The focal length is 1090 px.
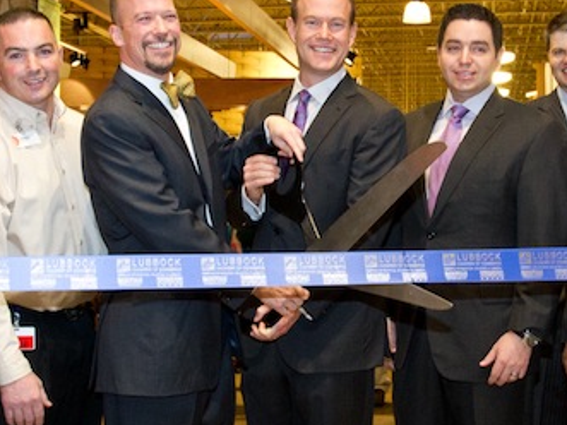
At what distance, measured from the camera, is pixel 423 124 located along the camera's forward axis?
3.45 m

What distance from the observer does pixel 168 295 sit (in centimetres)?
291

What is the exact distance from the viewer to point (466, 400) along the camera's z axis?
10.2 feet

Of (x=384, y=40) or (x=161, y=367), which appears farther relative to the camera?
(x=384, y=40)

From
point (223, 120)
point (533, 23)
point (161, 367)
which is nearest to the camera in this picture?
point (161, 367)

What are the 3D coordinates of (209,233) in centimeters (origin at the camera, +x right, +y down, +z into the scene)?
(-19, 5, 283)

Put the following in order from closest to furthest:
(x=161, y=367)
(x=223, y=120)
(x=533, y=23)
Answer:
1. (x=161, y=367)
2. (x=223, y=120)
3. (x=533, y=23)

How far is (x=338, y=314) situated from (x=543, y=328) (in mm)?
591

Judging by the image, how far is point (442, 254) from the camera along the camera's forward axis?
287 centimetres

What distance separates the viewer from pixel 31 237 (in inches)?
126

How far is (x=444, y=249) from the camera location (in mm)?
3149

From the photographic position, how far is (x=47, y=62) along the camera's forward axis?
11.1 ft

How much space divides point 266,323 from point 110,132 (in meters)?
0.67

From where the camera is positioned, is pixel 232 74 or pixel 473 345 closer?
pixel 473 345

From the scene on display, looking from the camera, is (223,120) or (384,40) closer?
(223,120)

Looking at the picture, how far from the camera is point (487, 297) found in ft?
10.4

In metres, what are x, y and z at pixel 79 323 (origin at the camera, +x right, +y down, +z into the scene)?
(-0.60, 0.33, 3.32)

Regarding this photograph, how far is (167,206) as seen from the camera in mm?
2785

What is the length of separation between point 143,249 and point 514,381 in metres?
1.12

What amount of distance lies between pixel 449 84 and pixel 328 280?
918 millimetres

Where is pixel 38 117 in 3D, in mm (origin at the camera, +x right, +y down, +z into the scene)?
(-737, -288, 3386)

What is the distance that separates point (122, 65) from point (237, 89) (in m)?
12.1

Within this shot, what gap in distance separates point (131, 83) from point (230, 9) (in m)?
9.98
